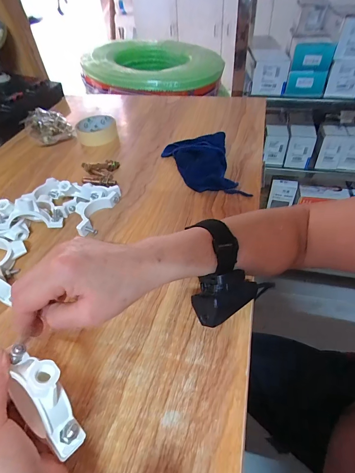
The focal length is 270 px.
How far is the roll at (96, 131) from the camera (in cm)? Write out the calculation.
Edges: (75, 131), (117, 131)
Physical size ≈ 9.2 cm
Apparent size = 117 - 75 = 42 px
Depth = focal length · physical size / apparent size = 270 · 9.2 / 42 = 59.1 cm
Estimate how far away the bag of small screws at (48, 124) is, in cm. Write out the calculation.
Edges: (35, 108), (63, 141)
Physical size ≈ 9.7 cm
Apparent size = √((63 - 35)² + (141 - 108)²) = 43 px
Depth = focal length · physical size / apparent size = 270 · 9.7 / 43 = 60.9 cm
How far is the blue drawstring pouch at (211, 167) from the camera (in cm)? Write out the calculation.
Edges: (161, 154), (251, 196)
Physical size ≈ 17.5 cm
Apparent size = √((251 - 161)² + (196 - 154)²) = 99 px
Depth = focal length · physical size / apparent size = 270 · 17.5 / 99 = 47.7 cm
